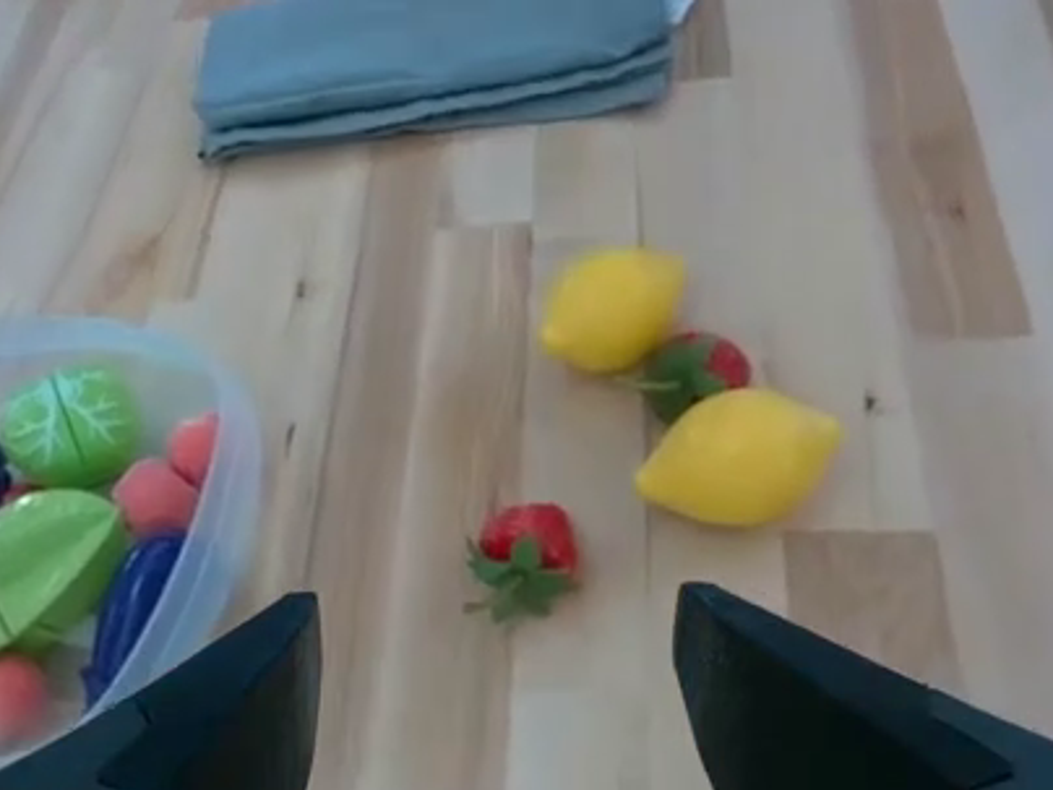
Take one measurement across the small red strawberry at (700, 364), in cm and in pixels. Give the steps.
Physical size ≈ 3.3 cm
Opposite edges: (644, 392), (735, 348)
Size in pixels = √((735 − 644)² + (392 − 348)²) = 101 px
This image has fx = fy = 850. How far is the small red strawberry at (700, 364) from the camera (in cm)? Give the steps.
Depth = focal length × physical size / size in pixels = 850 × 3.3 / 101 = 27.8 cm
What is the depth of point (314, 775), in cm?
27.6
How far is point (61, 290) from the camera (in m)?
0.415
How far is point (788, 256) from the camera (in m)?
0.330
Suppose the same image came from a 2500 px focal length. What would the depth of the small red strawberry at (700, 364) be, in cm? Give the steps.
Depth = focal length × physical size / size in pixels = 2500 × 3.3 / 101 = 81.7 cm
